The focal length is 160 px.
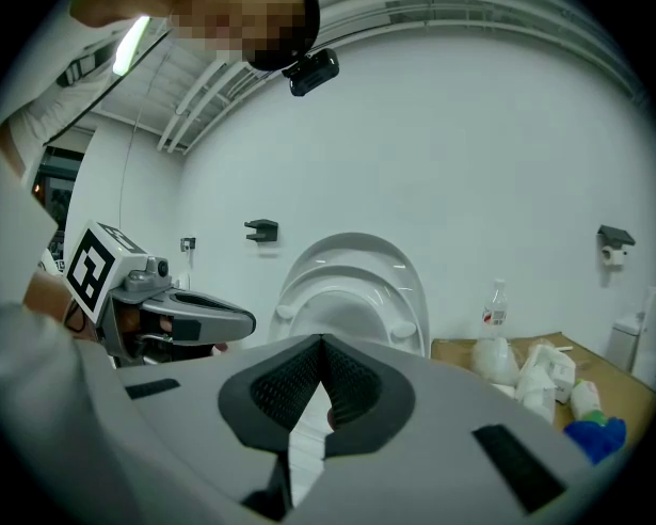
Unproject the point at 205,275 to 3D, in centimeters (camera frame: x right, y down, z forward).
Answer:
(-103.2, 11.8, 116.2)

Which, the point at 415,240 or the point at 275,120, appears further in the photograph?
the point at 275,120

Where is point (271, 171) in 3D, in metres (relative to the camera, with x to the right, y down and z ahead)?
(-0.332, -0.536, 0.840)

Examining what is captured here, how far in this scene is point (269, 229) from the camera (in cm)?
79.9

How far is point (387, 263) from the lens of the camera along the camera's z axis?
0.355m

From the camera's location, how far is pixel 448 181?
464 mm

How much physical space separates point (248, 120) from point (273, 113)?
0.367 m

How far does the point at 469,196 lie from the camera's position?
0.432m

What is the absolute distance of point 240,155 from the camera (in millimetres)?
1011

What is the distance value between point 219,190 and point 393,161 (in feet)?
4.282

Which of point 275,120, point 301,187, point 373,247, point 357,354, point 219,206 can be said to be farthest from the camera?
point 219,206

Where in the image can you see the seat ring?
(354,275)

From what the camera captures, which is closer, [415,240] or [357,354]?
[357,354]

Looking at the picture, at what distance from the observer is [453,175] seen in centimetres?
45.4

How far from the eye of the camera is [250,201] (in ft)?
2.992

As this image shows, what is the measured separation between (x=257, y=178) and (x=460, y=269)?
1128mm

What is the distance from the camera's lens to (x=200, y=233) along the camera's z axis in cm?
124.2

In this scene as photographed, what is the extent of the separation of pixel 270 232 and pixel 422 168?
74.6cm
